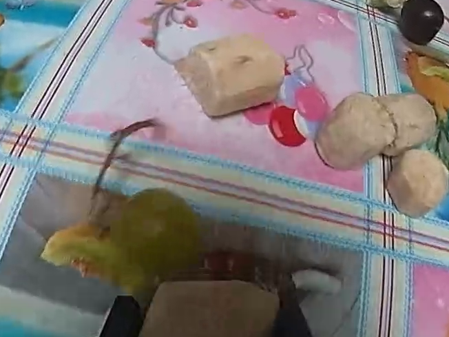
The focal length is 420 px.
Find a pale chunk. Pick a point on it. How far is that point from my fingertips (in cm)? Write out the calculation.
Where the fingertips would meet: pixel (202, 308), depth: about 13.1 cm
Pale chunk: pixel (234, 73), depth: about 14.6 cm
Forward = object depth - fingertip depth = 14.6 - 13.1 = 1.5 cm
Right of the fingertips: about 1.1 cm
Down from the fingertips: about -7.9 cm
Distance = sqrt(forward^2 + right^2 + down^2) = sqrt(1.5^2 + 1.1^2 + (-7.9)^2) = 8.1 cm
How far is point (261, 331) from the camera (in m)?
0.10
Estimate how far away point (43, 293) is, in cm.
12.5
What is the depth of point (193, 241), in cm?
12.0
